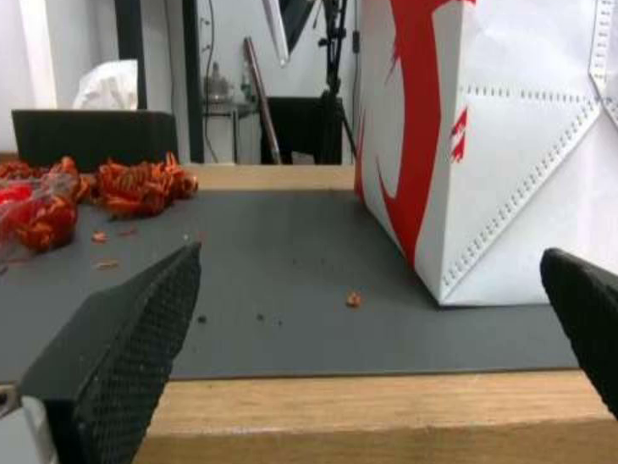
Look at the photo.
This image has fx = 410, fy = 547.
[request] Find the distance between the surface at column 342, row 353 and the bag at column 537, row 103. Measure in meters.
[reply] 0.149
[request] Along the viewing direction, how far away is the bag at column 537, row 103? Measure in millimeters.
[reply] 221
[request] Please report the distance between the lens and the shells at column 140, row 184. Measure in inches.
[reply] 19.3
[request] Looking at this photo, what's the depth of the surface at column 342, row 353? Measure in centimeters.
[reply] 20.1
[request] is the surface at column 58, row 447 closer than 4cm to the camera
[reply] no
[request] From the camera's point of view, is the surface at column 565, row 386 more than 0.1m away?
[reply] yes
